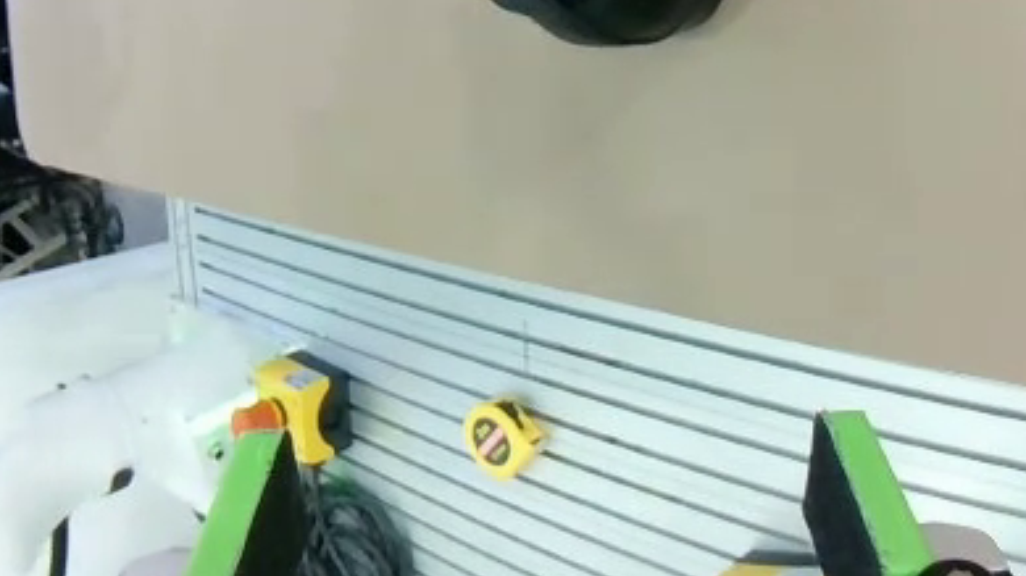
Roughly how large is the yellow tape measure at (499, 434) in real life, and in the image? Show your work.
Physical size ≈ 5.7 cm
Edge pixels: (474, 408), (526, 461)
Size in pixels = √((526 - 474)² + (461 - 408)²) = 74 px
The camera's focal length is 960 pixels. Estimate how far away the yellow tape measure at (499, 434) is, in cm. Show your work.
Depth = focal length × physical size / size in pixels = 960 × 5.7 / 74 = 73.9 cm
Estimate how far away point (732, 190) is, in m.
0.408
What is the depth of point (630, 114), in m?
0.435
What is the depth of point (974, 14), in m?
0.327
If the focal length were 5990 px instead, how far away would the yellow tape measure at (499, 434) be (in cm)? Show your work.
Depth = focal length × physical size / size in pixels = 5990 × 5.7 / 74 = 461.4 cm
